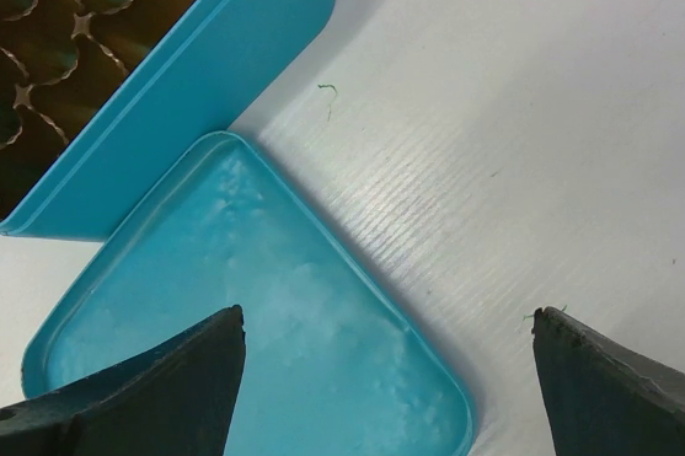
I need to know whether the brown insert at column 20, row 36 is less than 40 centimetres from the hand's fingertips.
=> Yes
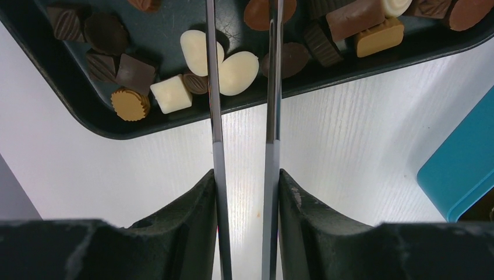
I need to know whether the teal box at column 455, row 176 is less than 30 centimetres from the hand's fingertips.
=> Yes
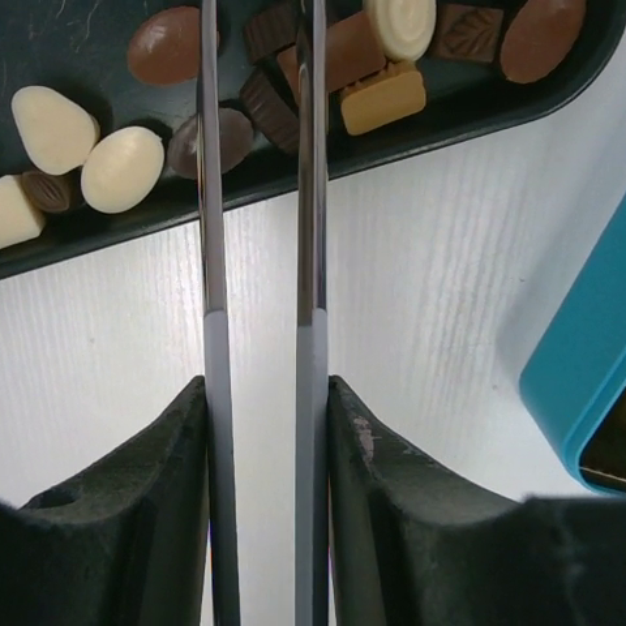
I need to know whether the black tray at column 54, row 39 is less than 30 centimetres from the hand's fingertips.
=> Yes
